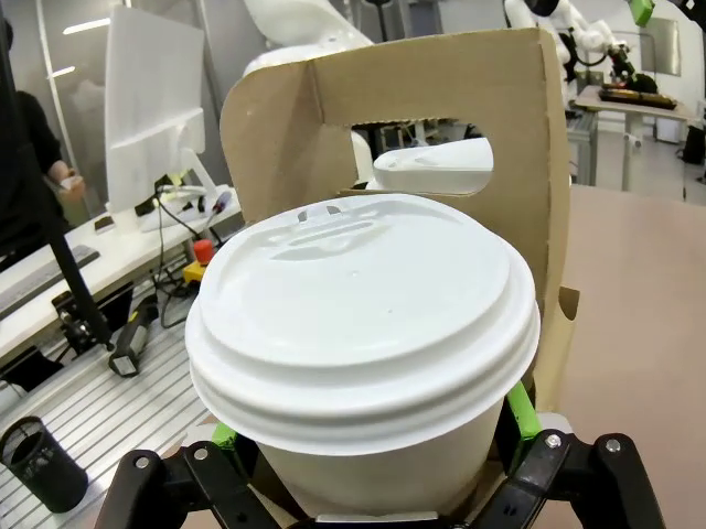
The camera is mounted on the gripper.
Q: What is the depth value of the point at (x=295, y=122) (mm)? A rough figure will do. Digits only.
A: 137
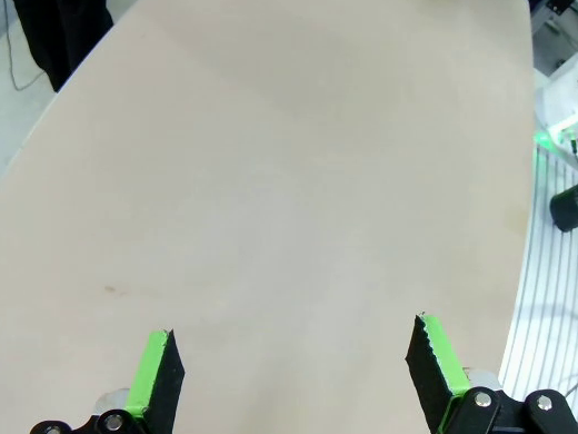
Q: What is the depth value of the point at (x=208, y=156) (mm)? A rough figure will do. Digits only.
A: 415
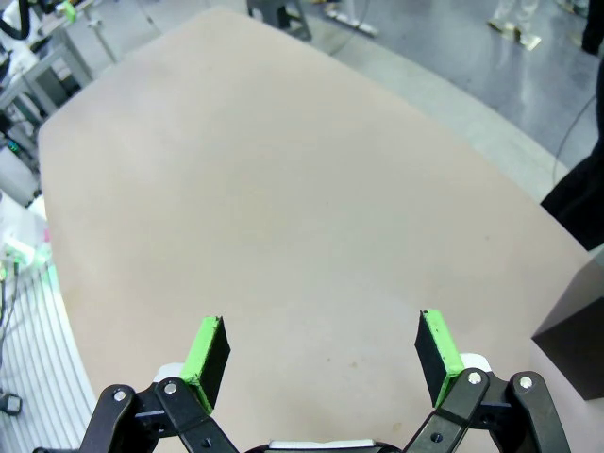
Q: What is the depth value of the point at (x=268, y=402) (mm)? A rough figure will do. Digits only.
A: 326
